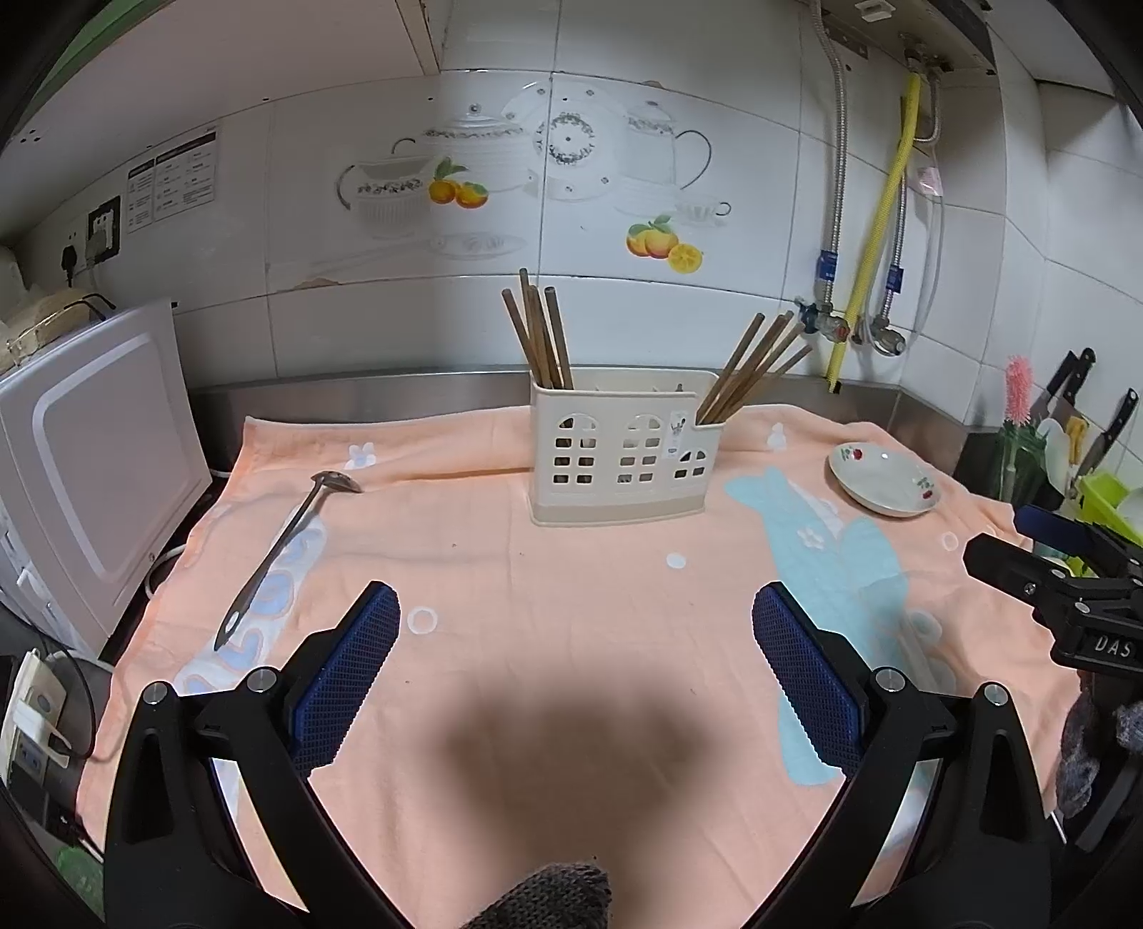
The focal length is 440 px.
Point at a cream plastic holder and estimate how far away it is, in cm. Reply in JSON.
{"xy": [621, 449], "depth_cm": 40.5}
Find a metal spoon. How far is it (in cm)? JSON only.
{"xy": [335, 482], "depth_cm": 41.3}
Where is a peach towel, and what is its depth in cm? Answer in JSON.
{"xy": [581, 694], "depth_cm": 27.1}
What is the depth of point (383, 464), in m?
0.473
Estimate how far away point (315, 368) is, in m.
0.459
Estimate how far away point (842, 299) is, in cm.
53.7
